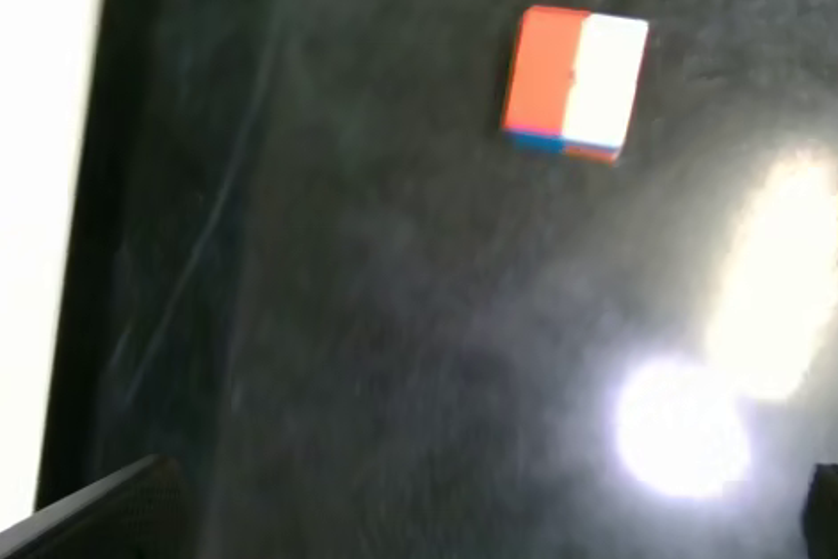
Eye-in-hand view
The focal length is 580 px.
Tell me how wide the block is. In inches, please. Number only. 2.2
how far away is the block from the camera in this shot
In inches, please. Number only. 10.2
